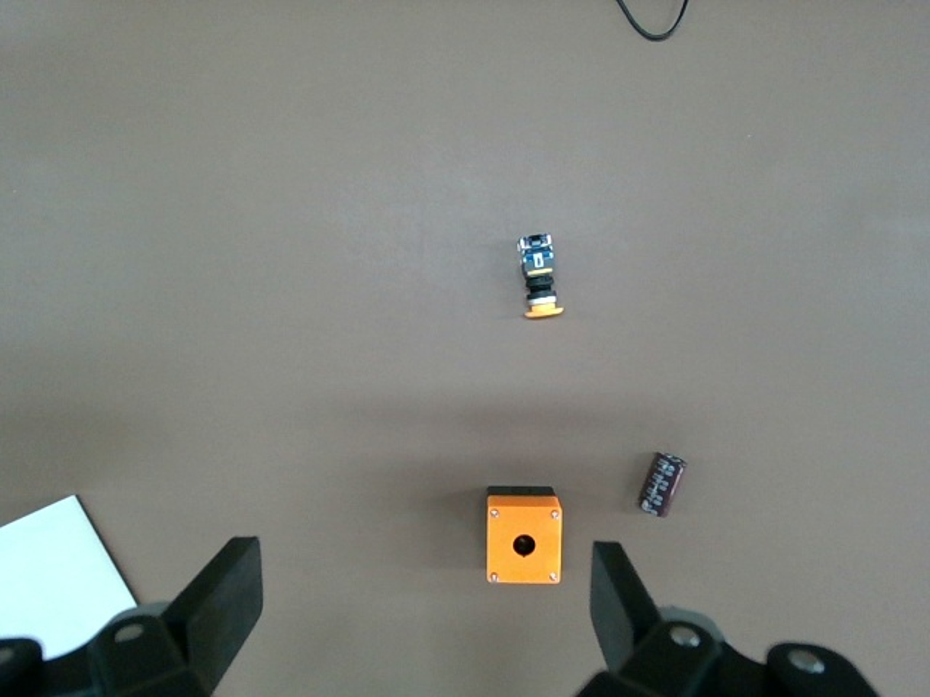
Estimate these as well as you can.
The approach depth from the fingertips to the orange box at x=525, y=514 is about 14.6 in.
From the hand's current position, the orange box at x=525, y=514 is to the right.
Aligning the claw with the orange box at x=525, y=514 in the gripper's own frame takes 2.7 in to the right and 5.7 in down.
